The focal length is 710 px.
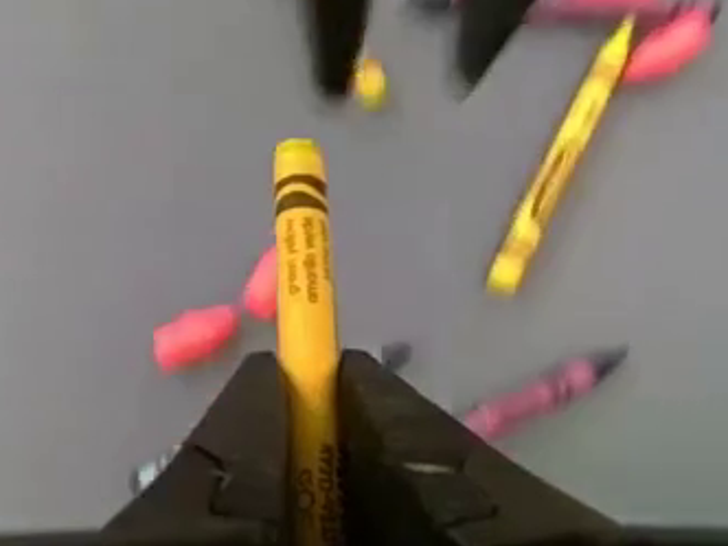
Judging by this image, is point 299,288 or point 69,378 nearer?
point 299,288

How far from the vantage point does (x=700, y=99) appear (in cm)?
23.5

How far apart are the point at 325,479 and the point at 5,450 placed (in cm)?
15.4

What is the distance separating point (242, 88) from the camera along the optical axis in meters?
0.22

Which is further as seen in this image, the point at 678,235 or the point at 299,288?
the point at 678,235

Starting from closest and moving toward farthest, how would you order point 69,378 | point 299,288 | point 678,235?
point 299,288 → point 69,378 → point 678,235

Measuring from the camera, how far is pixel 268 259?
0.21m

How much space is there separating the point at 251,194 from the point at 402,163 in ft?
0.15

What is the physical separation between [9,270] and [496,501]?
0.621 feet

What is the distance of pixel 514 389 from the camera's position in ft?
0.71

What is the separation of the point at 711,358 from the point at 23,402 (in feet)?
0.66

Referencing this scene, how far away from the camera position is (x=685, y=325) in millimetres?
223

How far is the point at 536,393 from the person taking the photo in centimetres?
21.0

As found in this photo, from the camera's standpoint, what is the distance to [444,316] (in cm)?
21.7

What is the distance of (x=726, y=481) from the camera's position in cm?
21.7

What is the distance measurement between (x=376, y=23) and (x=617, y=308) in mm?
114

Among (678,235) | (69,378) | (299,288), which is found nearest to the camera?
(299,288)

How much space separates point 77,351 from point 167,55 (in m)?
0.10

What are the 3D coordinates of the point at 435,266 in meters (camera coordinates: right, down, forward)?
(0.020, -0.002, 0.220)

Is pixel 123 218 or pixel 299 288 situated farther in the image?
pixel 123 218

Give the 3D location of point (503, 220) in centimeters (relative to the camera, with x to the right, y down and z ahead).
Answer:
(4.0, -1.6, 22.4)

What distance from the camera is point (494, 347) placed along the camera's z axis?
0.713 ft

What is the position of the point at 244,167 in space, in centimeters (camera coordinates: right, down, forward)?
(-3.8, -3.3, 22.0)
